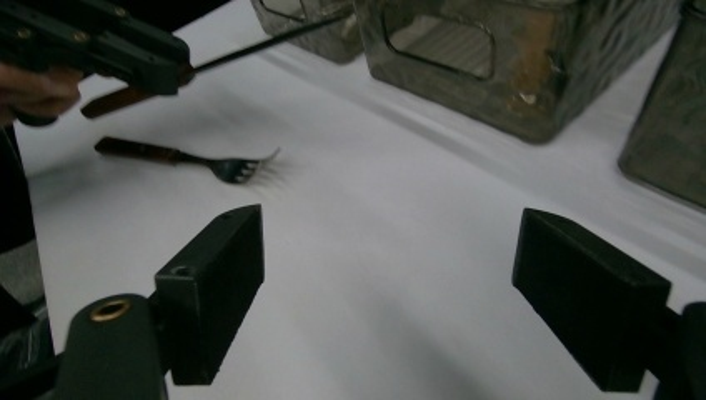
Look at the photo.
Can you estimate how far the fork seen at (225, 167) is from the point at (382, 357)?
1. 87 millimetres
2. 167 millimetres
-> 2
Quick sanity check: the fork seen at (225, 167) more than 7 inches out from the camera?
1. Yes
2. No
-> 1
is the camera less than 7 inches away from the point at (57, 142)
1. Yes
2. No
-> 2
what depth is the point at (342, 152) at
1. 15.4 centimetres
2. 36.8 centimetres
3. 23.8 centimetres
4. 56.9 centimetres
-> 3
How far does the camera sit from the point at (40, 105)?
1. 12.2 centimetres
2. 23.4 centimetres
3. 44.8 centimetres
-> 2
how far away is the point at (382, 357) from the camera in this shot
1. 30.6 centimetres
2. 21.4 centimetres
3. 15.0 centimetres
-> 3
